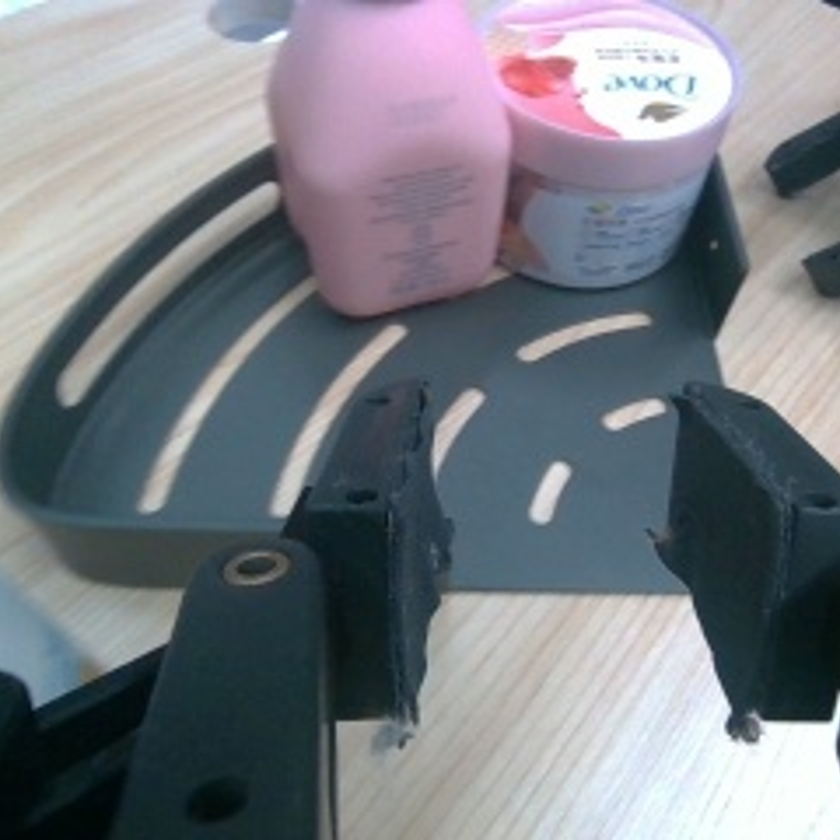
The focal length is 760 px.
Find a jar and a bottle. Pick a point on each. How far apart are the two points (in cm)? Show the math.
Jar: at (610, 145), depth ~ 24.3 cm
Bottle: at (383, 148), depth ~ 22.0 cm
Offset in the image plane ~ 7.0 cm
Depth offset = 24.3 - 22.0 = 2.3 cm
Total distance = sqrt(offset in the image plane**2 + depth offset**2) = sqrt(7.0**2 + 2.3**2) = 7.4 cm
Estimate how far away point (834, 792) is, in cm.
20.4
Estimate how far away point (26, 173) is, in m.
0.315
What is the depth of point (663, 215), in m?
0.274
